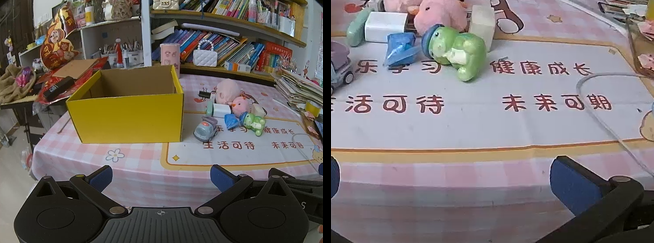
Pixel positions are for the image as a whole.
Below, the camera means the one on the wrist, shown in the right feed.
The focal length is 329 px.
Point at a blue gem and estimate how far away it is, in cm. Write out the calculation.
Pixel: (400, 48)
Opposite edges: (385, 51), (421, 48)
Span in pixels = √((421 − 385)² + (51 − 48)²) = 36 px
Real span ≈ 4.1 cm
Depth = focal length × real span / span in pixels = 329 × 4.1 / 36 = 37.5 cm
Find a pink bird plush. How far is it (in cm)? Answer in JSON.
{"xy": [441, 8], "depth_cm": 41.3}
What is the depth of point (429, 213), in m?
0.27
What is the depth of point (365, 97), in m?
0.34
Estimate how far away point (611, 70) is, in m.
0.42
